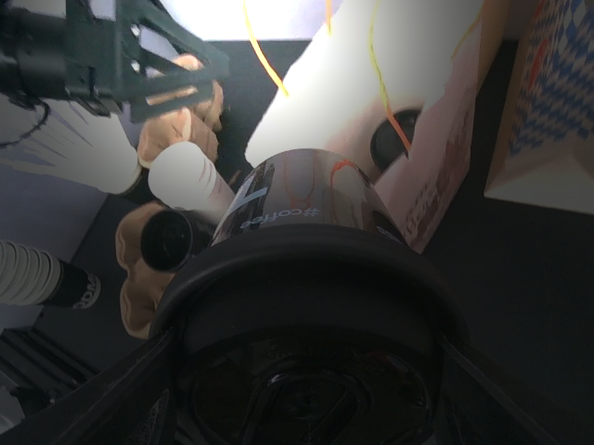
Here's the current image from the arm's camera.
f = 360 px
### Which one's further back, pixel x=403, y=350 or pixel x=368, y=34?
Pixel x=368, y=34 is farther.

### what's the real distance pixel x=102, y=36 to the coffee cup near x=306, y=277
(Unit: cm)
I get 22.8 centimeters.

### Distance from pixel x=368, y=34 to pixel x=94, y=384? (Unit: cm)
Approximately 40.7 centimeters.

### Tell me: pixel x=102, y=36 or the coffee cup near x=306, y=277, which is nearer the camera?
It's the coffee cup near x=306, y=277.

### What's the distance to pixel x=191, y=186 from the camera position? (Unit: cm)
Approximately 49.1 centimeters.

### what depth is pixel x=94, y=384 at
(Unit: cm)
Looks like 6.4 centimeters.

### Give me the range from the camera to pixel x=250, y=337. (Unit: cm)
Somewhere near 7.7 centimeters.

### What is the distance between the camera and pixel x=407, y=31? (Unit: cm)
36.6 centimeters or so.

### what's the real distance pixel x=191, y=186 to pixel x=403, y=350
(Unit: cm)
It comes to 44.9 centimeters.

